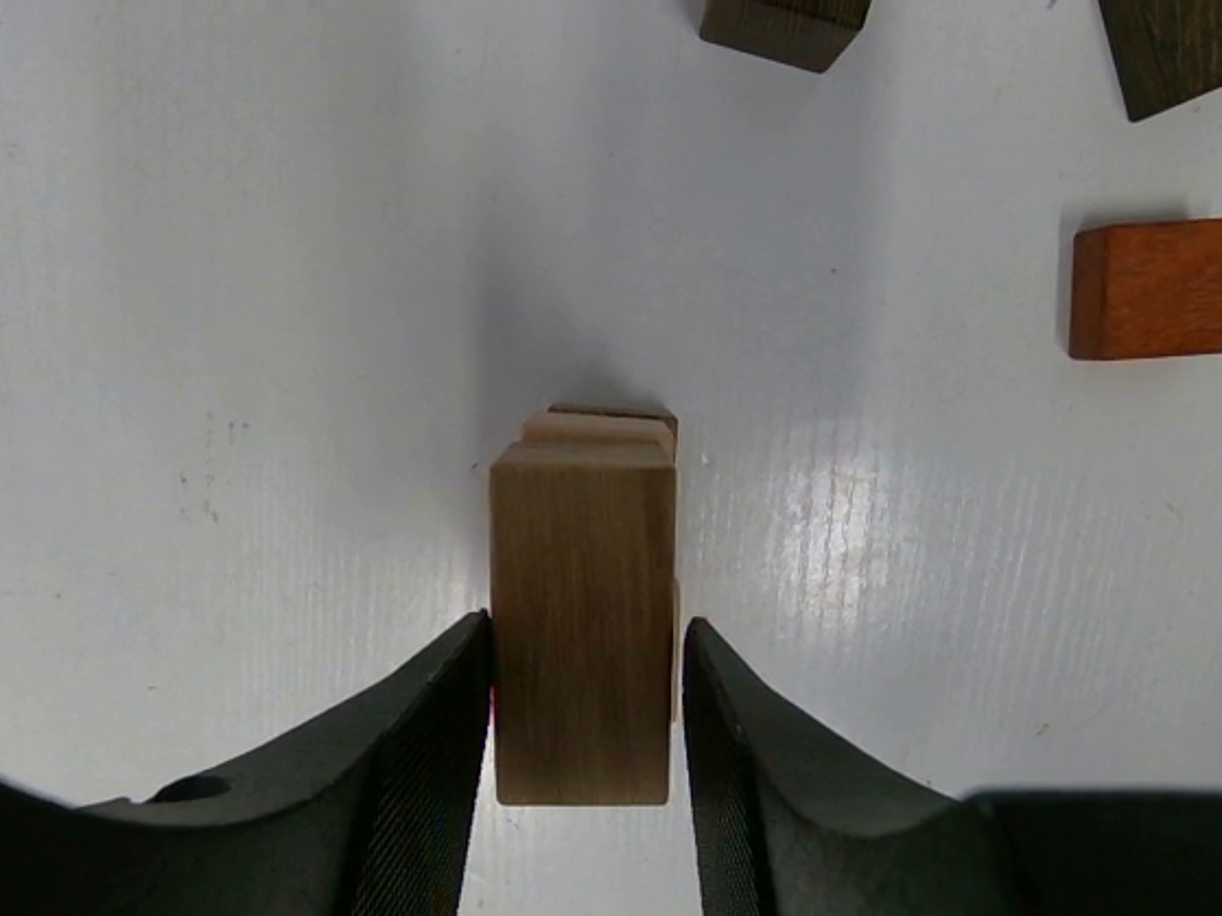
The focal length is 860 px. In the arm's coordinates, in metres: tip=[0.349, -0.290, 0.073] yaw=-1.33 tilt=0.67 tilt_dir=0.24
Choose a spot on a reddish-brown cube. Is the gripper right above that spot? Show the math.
Reddish-brown cube: pixel (1153, 285)
Going straight down, the gripper lands at: (583, 631)
Offset right in the picture ≈ 0.124 m
Offset up in the picture ≈ 0.064 m
Picture right, in the arm's axes = (cos(yaw), sin(yaw)) = (cos(-1.33), sin(-1.33)) = (0.238, -0.971)
Picture up, in the arm's axes = (-sin(yaw), cos(yaw)) = (0.971, 0.238)
Move = offset right · picture right + offset up · picture up = 0.124 · (0.238, -0.971) + 0.064 · (0.971, 0.238) = (0.092, -0.105) m
New position = tip + move = (0.349, -0.290) + (0.092, -0.105) = (0.441, -0.395) m
Distance to move = √(0.092² + (-0.105)²) = 0.140 m
Lined up (within 0.02 m)? 0.140 ≥ 0.02, so no
